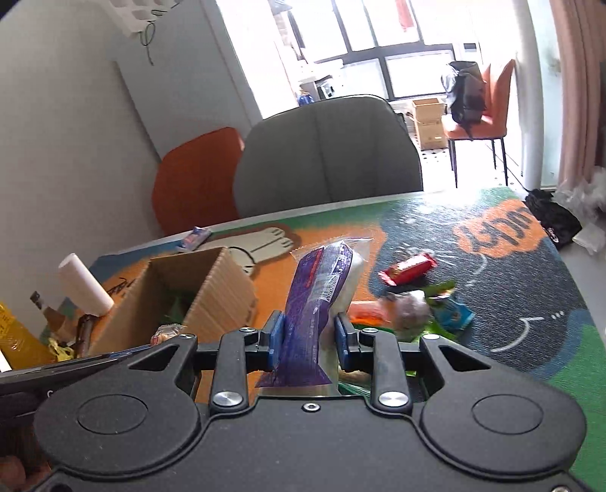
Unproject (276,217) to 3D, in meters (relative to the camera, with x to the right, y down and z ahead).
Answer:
(-0.071, -0.066, 0.563)

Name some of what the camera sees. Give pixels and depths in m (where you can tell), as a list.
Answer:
- white roll (85, 284): 0.441 m
- grey chair (330, 159): 0.684 m
- box (224, 288): 0.298 m
- blue packet (453, 312): 0.255 m
- yellow bottle (17, 337)
- colourful cartoon mat (511, 288): 0.269 m

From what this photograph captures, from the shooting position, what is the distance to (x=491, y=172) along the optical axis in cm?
174.1

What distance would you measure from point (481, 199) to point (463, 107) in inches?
55.44

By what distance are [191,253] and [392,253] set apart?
0.889 ft

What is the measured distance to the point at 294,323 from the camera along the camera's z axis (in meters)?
0.125

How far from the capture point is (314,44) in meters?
2.452

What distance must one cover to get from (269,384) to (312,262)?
2.79 inches

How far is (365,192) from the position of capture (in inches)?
26.28

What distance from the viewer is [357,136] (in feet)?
2.056

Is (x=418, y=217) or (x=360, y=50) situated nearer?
(x=418, y=217)

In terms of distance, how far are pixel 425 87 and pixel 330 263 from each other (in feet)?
10.493

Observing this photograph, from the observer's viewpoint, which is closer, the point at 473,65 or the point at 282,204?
the point at 282,204

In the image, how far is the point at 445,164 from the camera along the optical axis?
6.589ft

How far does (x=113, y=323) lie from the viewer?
29.0 cm

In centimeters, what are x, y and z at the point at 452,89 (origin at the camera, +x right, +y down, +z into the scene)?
(87.1, -99.8, 139.0)

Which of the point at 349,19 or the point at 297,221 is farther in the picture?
the point at 349,19

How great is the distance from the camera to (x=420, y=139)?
226.7cm
